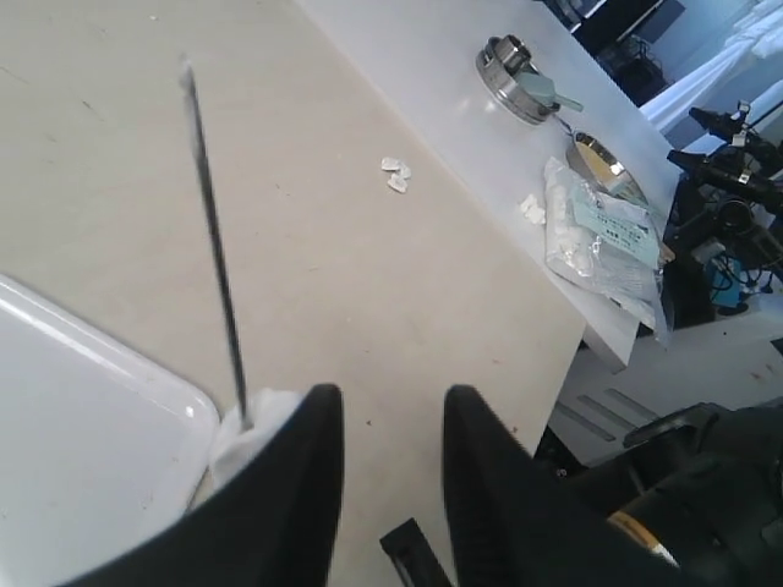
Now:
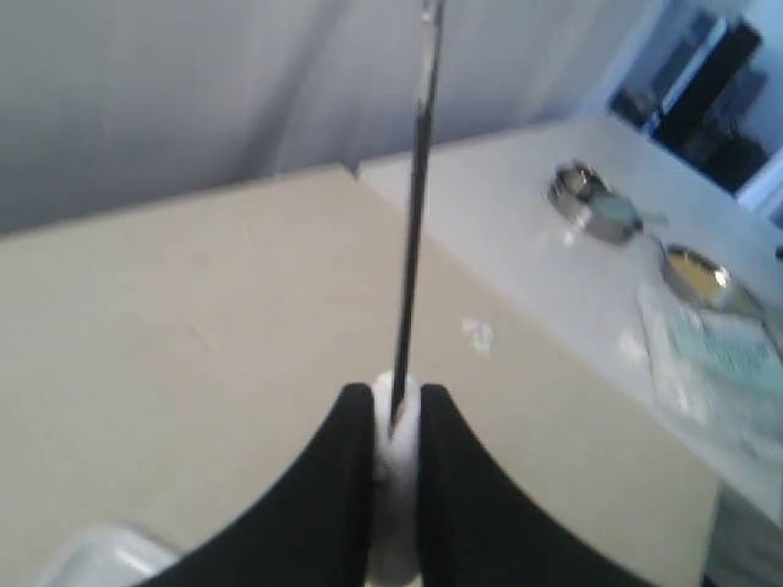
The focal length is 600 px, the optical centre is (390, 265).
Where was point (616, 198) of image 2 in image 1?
[539, 77]
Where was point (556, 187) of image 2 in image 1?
[486, 53]
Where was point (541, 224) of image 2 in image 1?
[466, 87]
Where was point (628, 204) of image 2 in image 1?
[550, 85]
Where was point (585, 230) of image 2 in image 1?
[505, 102]
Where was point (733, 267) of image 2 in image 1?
[627, 164]
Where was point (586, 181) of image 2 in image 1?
[516, 51]
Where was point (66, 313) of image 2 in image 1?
out of view
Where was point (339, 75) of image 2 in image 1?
out of view
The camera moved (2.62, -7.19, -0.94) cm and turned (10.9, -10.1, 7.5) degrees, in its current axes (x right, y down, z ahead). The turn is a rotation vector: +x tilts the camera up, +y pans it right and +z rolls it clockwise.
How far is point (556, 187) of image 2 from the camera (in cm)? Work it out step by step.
Match in image 1: (486, 53)
Lens distortion: small
Without the rotation = (486, 53) rotated by (-10.9, 10.1, -7.5) degrees = (570, 152)
Disparity in y = 152 - 187 = -35 px
Pixels from centre = 152 - 265 = -113 px
Depth = (focal length · move down - pixels from centre · move ahead) / disparity = (600 · (-7.19) - (-113) · (-0.94)) / (-35) = (-4314 - 106.22) / (-35) = -4420.22 / (-35) = 126.3 cm
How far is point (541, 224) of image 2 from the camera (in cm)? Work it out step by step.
Match in image 1: (466, 87)
Lens distortion: small
Without the rotation = (466, 87) rotated by (-10.9, 10.1, -7.5) degrees = (555, 187)
Disparity in y = 187 - 224 = -37 px
Pixels from centre = 187 - 265 = -78 px
Depth = (focal length · move down - pixels from centre · move ahead) / disparity = (600 · (-7.19) - (-78) · (-0.94)) / (-37) = (-4314 - 73.32) / (-37) = -4387.32 / (-37) = 118.6 cm
